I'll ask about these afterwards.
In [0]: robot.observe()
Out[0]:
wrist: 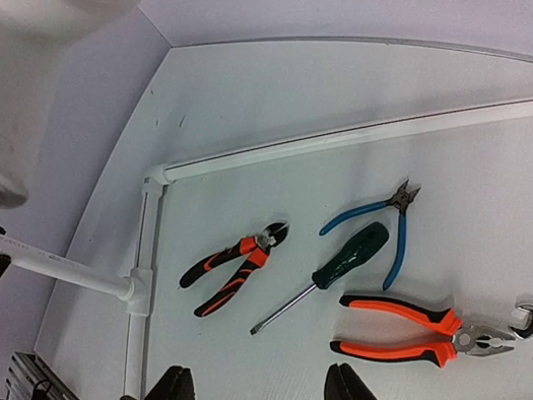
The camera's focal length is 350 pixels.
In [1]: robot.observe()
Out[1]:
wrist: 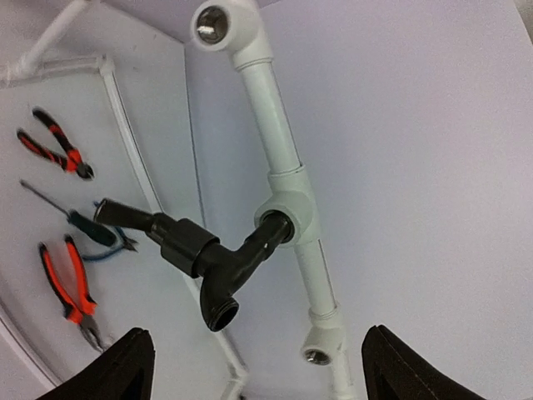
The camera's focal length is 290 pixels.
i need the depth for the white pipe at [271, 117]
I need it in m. 0.203 meters
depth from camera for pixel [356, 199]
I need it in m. 0.604 meters
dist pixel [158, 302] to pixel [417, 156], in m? 0.636 meters
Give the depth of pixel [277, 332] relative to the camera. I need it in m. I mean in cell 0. 0.387 meters
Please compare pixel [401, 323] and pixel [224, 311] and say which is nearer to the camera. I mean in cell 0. pixel [401, 323]
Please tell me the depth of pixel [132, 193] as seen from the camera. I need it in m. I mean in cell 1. 0.539 meters
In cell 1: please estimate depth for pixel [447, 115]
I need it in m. 0.510 meters
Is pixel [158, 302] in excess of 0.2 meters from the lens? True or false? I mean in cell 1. true
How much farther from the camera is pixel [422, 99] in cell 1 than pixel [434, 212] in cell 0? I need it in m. 0.161 meters
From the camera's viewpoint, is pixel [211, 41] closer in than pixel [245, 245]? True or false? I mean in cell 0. false
